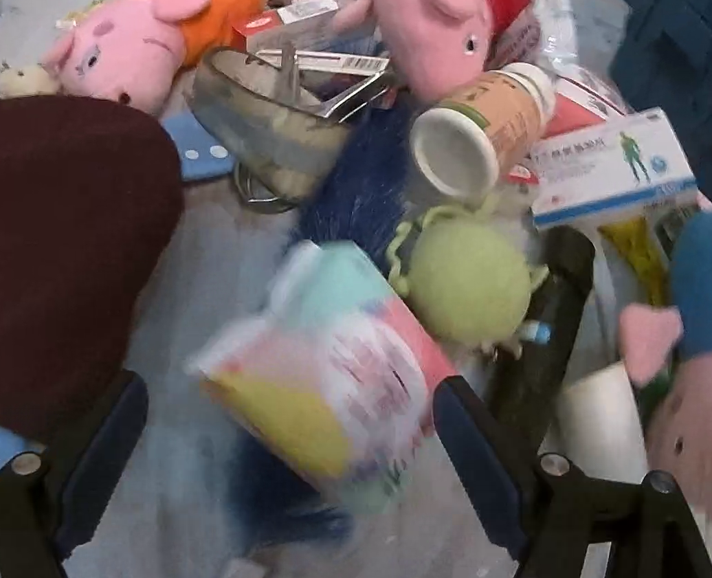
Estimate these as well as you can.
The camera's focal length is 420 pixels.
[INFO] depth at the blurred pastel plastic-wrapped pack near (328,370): 12.6cm
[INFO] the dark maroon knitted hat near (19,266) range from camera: 12.9cm
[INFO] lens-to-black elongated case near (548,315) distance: 20.9cm
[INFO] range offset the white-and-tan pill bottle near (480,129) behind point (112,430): 9.7cm
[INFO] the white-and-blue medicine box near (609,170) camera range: 23.4cm
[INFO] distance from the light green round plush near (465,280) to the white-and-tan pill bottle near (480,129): 6.9cm
